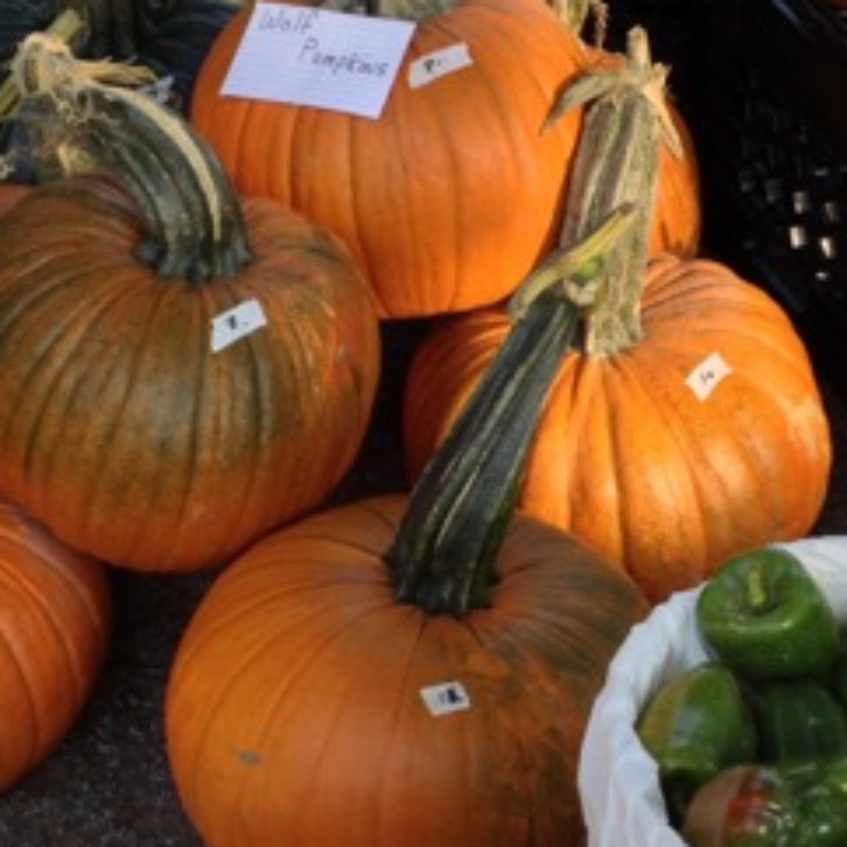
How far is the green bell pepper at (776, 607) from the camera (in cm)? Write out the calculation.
Opposite edges: (696, 616), (836, 617)
Actual size ≈ 15.0 cm
Apparent size = √((836 − 696)² + (617 − 616)²) = 140 px
Focal length ≈ 2420 px
Depth = focal length × actual size / apparent size = 2420 × 15.0 / 140 = 259.3 cm
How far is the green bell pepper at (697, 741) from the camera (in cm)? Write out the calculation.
Opposite edges: (713, 662), (677, 821)
Actual size ≈ 16.8 cm
Apparent size = √((713 − 677)² + (821 − 662)²) = 163 px
Depth = focal length × actual size / apparent size = 2420 × 16.8 / 163 = 249.4 cm
